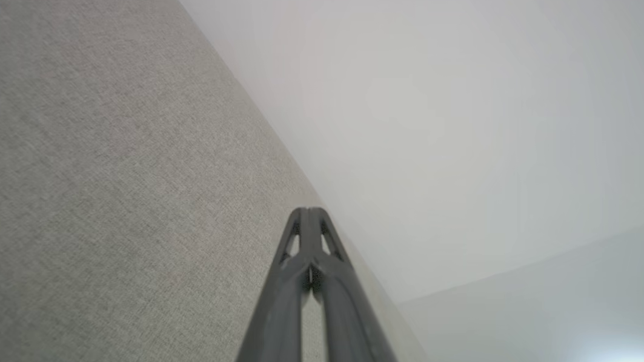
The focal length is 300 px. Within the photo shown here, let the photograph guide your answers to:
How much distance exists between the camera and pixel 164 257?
18.4 centimetres

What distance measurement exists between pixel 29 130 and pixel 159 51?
0.488 ft

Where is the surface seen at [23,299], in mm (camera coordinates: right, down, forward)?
(-134, 54, 125)

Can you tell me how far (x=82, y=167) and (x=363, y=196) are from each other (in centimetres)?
59.0

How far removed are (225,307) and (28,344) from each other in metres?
0.107

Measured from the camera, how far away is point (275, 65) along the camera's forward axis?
53.9 cm

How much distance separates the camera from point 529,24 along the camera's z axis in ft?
1.531

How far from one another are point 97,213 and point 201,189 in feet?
0.254

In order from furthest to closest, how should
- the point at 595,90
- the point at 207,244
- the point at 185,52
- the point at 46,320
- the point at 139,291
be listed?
the point at 595,90 > the point at 185,52 > the point at 207,244 > the point at 139,291 > the point at 46,320

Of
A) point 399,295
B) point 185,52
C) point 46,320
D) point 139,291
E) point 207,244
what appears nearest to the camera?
point 46,320

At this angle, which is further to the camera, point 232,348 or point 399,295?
point 399,295

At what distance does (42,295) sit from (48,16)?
0.595 feet

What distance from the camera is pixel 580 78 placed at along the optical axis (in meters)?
0.506

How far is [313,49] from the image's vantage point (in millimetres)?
513

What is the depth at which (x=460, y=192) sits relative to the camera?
663mm

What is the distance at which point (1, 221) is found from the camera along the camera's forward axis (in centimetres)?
12.6

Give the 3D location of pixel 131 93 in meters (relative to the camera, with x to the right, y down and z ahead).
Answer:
(-0.143, -0.066, 0.213)

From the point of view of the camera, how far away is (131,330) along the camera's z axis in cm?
15.6

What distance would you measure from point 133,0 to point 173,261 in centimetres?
25.3

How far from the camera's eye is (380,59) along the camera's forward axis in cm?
51.1

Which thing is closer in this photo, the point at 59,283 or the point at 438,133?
the point at 59,283

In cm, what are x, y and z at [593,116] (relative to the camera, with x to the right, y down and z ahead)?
(49.8, -11.8, 54.0)

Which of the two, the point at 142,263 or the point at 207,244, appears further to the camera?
the point at 207,244
